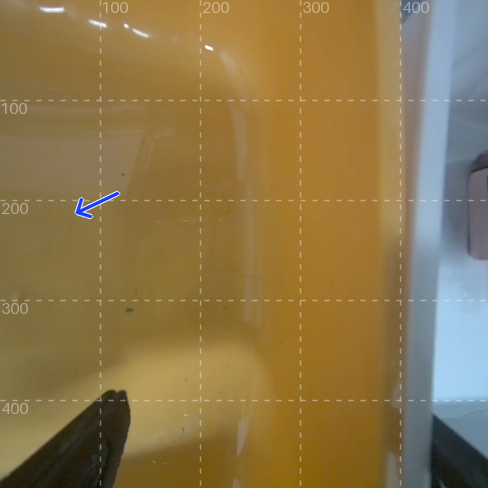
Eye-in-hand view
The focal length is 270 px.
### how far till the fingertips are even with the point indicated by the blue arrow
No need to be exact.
4 cm.

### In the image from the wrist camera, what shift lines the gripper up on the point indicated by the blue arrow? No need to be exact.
7 cm left, 5 cm up.

